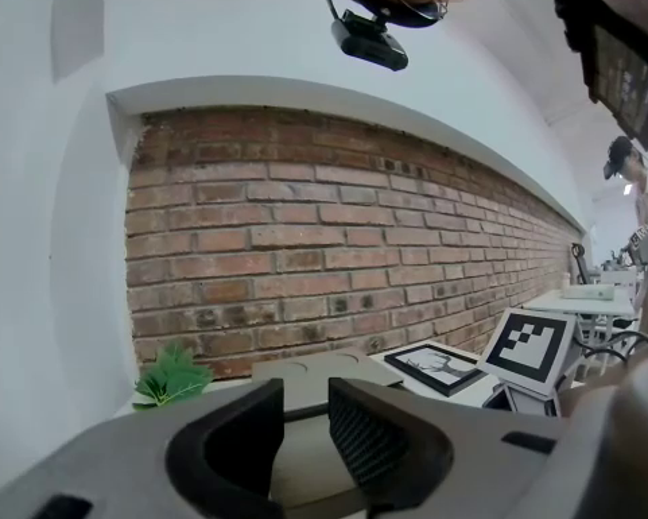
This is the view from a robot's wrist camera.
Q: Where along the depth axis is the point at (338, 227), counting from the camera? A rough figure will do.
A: 21 inches
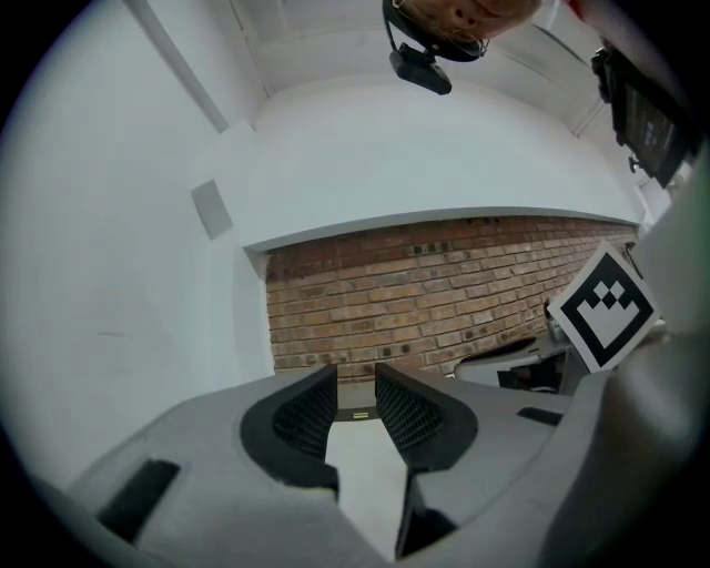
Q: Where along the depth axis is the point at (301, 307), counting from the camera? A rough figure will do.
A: 28 inches
